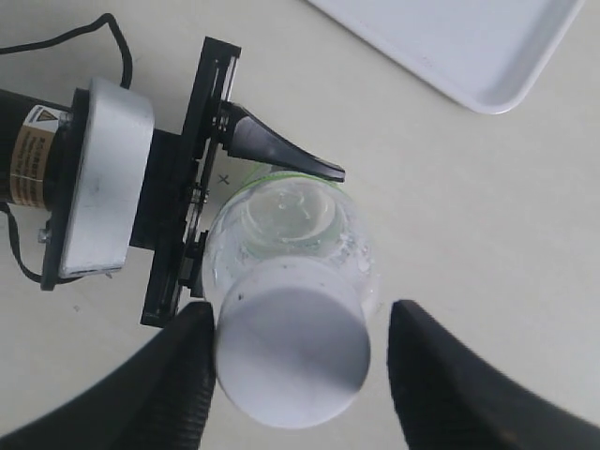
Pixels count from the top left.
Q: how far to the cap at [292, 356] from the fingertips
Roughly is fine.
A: Approx. 2 cm
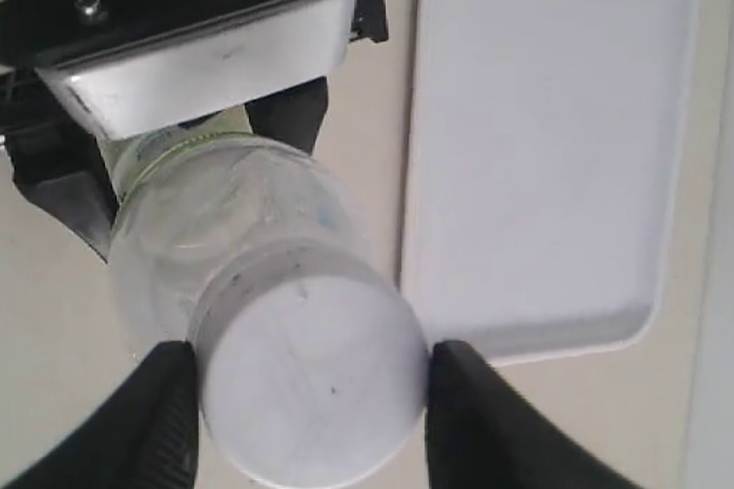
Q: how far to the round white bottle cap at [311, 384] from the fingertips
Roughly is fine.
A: Approx. 2 cm
